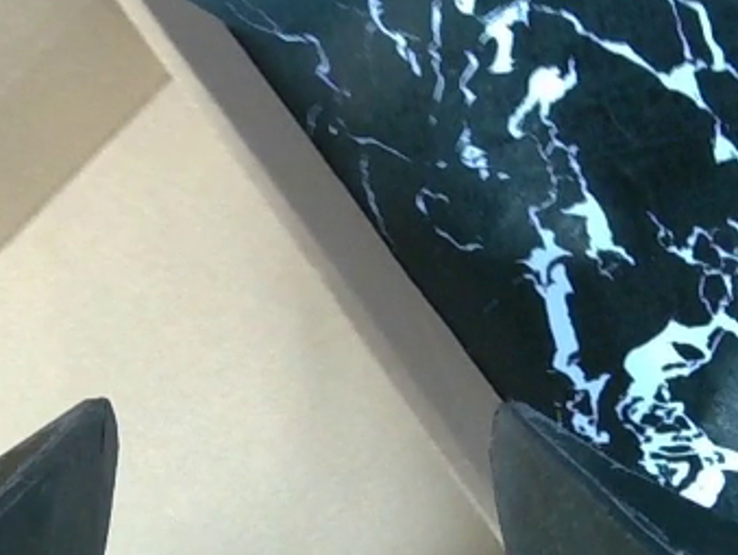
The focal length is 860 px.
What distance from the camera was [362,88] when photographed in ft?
0.820

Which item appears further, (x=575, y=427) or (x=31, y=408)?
(x=31, y=408)

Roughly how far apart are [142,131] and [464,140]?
103mm

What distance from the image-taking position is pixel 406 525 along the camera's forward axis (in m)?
0.252

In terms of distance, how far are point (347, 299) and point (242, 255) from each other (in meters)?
0.081

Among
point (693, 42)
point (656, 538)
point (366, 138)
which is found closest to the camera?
point (656, 538)

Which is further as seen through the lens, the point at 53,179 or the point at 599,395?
the point at 53,179

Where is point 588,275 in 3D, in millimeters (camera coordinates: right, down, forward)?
(59, 0, 235)

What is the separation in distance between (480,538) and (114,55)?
0.172 m

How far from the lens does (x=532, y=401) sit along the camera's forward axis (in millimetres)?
241

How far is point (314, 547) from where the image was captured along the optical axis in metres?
0.262

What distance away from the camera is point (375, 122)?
0.250 m

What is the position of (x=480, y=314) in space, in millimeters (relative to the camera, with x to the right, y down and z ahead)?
(31, 11, 244)

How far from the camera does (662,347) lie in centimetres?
23.0

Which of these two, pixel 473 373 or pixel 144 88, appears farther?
pixel 144 88

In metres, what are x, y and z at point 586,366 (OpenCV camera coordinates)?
(0.059, 0.024, 0.236)

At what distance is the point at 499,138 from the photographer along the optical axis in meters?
0.240

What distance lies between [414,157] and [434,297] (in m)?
0.040

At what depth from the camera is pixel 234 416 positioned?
0.267 meters

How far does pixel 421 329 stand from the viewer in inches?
8.72

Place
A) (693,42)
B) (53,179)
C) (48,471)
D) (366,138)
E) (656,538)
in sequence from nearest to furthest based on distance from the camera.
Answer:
1. (656,538)
2. (48,471)
3. (693,42)
4. (366,138)
5. (53,179)

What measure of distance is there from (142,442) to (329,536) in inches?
2.76

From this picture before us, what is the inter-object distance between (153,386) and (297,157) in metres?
0.097
